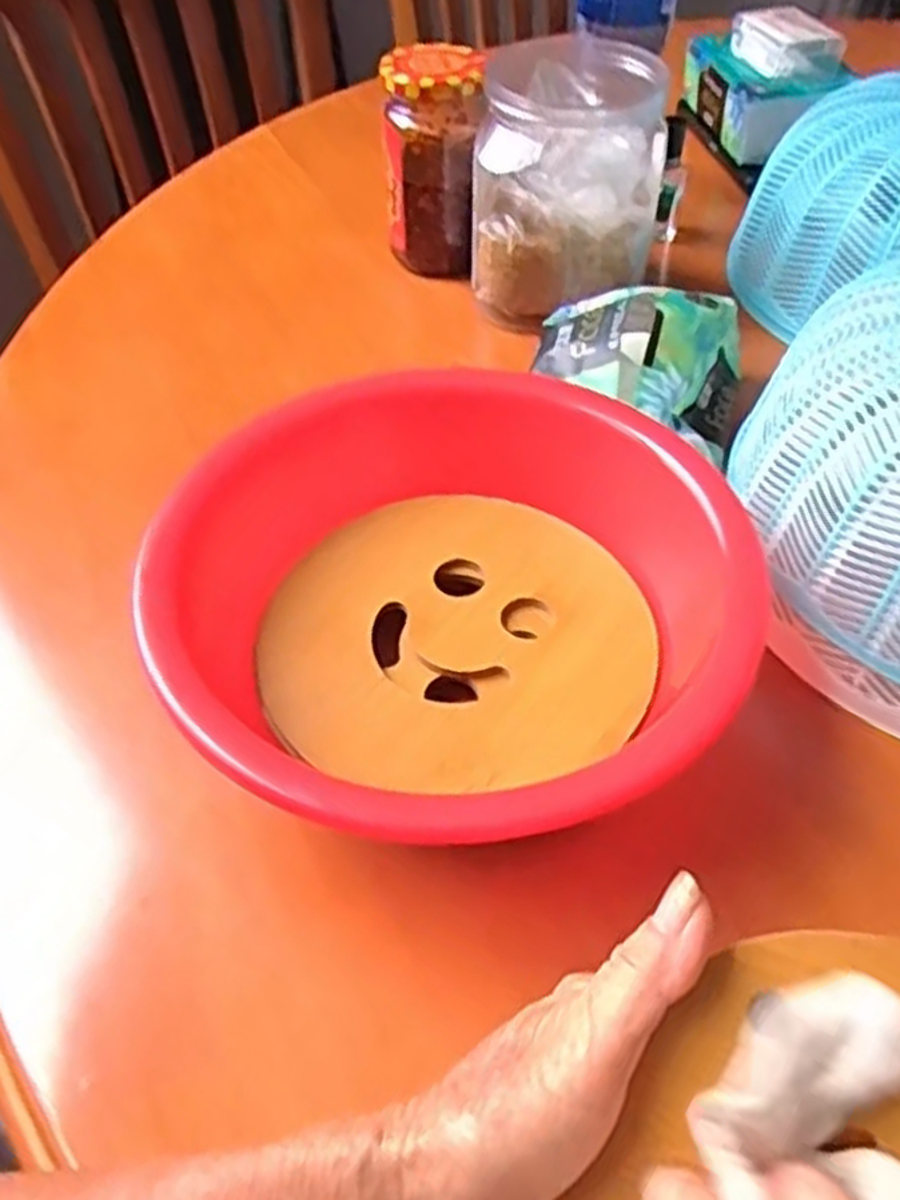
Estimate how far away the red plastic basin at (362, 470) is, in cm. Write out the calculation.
Edge pixels: (132, 605), (771, 605)
Real size ≈ 24.9 cm
Size in the image = 771 - 132 = 639 px
Focal length ≈ 960 px
Distance from the camera = focal length * real size / size in the image = 960 * 24.9 / 639 = 37.4 cm
